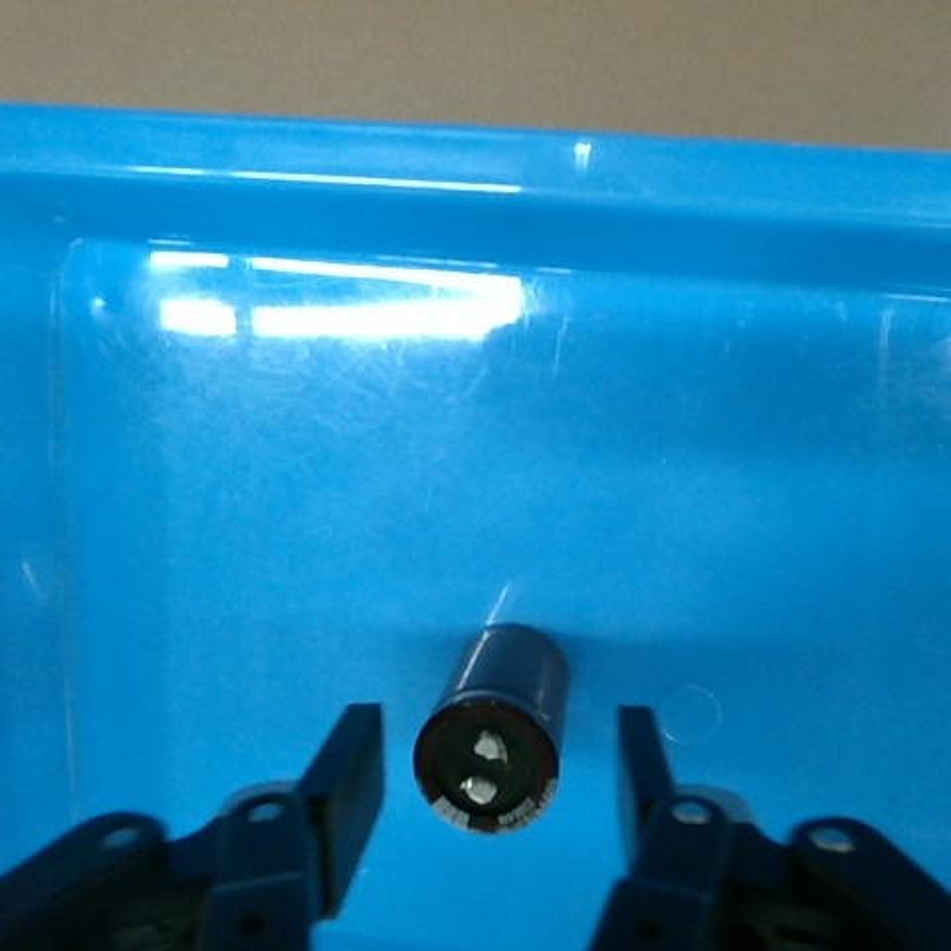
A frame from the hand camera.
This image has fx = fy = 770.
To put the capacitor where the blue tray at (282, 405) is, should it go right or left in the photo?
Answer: left
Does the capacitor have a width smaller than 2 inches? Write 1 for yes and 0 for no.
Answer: 1
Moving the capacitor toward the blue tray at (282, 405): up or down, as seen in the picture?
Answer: up
